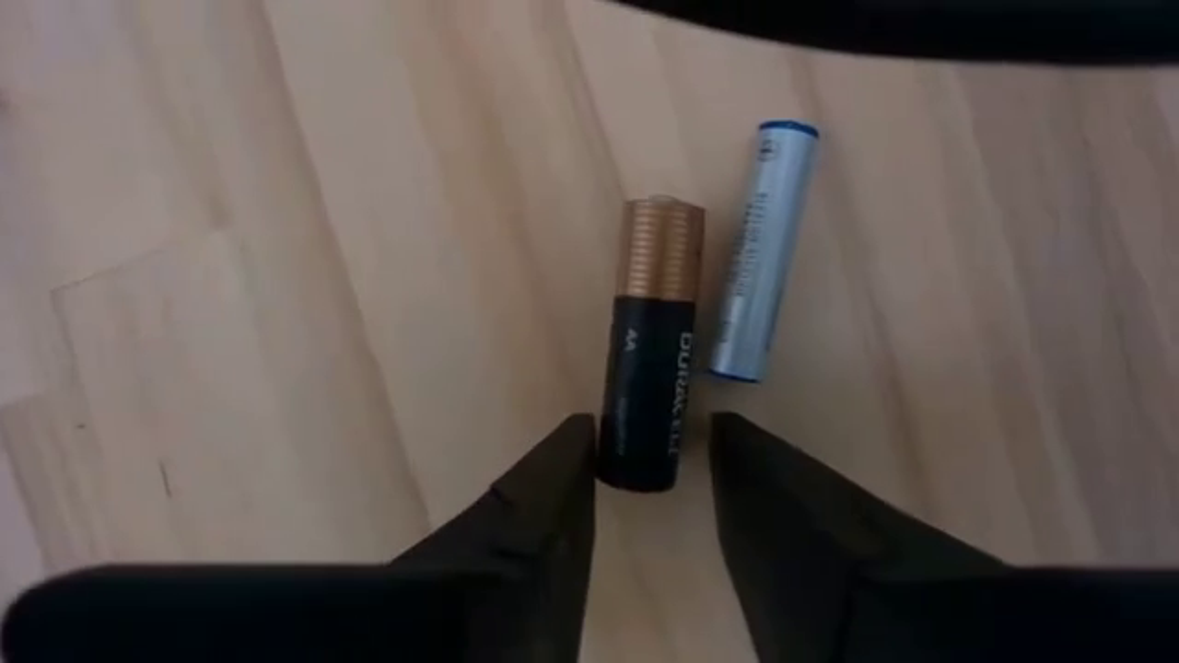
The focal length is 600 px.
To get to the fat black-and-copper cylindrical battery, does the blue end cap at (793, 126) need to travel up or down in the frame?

down

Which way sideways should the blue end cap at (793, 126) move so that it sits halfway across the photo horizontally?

left

